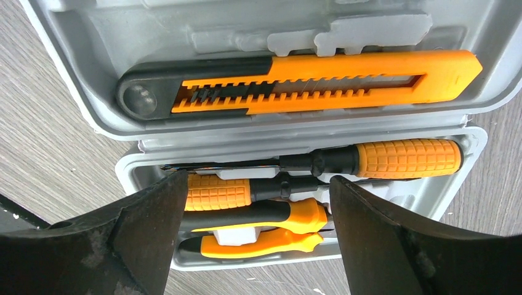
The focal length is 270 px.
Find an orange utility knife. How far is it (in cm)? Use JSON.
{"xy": [298, 83], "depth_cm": 12.1}
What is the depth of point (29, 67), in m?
0.12
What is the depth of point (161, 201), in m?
0.11
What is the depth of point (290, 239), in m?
0.19
